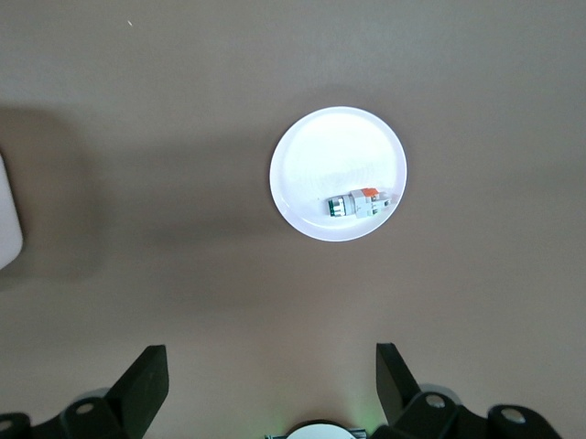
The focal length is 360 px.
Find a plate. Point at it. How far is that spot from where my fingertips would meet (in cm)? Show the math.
Where the fingertips would meet: pixel (271, 349), depth: about 16.4 cm
Plate: pixel (341, 150), depth: about 47.9 cm
Ahead = object depth - fingertip depth = 47.9 - 16.4 = 31.5 cm
Right of the fingertips: about 7.3 cm
Down from the fingertips: about -15.5 cm
Distance = sqrt(ahead^2 + right^2 + down^2) = sqrt(31.5^2 + 7.3^2 + (-15.5)^2) = 35.9 cm
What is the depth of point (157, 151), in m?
0.480
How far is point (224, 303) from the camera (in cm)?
56.1
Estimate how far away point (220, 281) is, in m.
0.548
